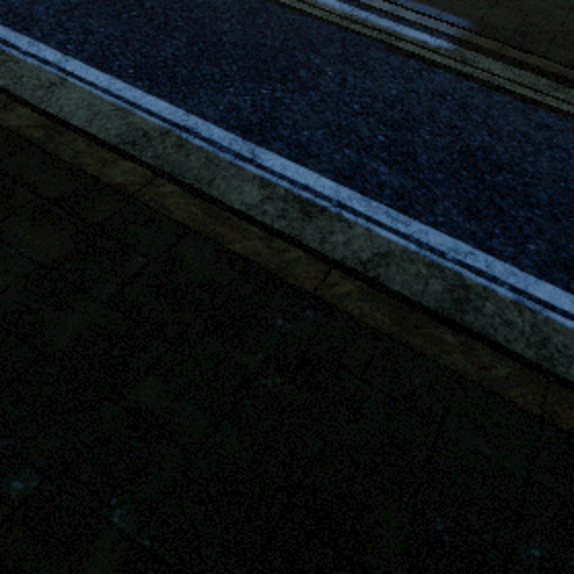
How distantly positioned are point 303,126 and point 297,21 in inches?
84.4

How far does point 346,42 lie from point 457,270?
10.8 ft

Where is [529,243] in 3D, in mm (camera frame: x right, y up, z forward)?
(1592, 322, 4522)

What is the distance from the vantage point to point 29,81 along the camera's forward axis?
15.1 ft

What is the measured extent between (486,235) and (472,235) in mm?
109

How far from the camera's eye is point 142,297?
133 inches

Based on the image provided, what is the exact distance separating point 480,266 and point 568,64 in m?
4.06

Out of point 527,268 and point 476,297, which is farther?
point 527,268

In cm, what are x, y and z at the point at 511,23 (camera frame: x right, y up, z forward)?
(264, 316, 770)

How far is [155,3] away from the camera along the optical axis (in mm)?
6119

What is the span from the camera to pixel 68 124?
437 centimetres

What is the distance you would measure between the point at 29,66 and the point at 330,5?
369 centimetres

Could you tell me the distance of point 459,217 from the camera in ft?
15.0

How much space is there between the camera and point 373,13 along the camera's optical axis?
23.8 feet

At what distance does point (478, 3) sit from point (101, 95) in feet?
18.0

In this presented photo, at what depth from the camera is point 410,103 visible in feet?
18.6

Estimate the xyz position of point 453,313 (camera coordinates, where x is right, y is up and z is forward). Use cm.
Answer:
(93, -12, 389)

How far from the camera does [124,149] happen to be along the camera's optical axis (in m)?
4.31

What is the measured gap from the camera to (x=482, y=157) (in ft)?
17.2
